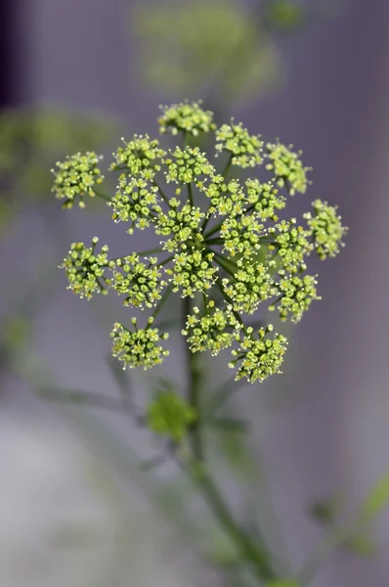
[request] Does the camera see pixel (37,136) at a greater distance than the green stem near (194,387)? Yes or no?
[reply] Yes
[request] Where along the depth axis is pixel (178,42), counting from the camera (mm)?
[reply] 245 mm
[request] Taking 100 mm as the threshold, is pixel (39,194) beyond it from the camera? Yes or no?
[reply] Yes
